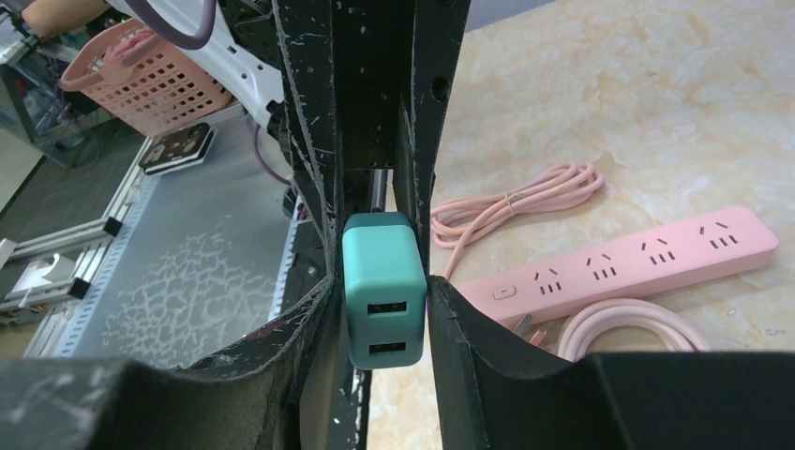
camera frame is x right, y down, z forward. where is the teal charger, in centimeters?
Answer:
(-0.5, 1.1, 13.0)
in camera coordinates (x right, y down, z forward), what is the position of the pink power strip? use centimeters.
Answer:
(23.4, 1.2, 29.1)
